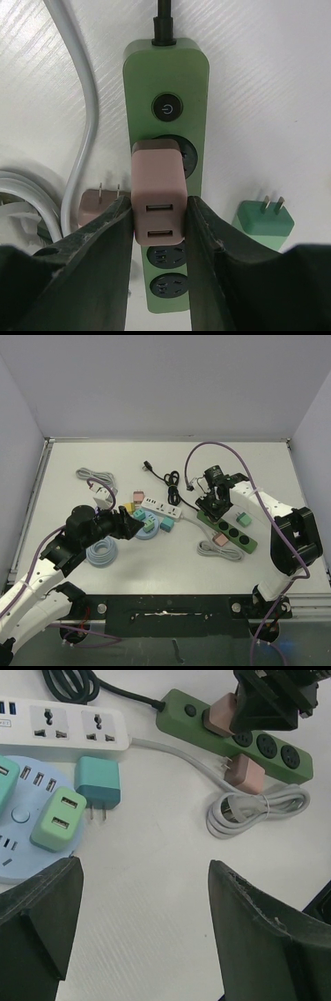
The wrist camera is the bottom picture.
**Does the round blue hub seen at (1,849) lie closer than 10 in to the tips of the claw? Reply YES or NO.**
YES

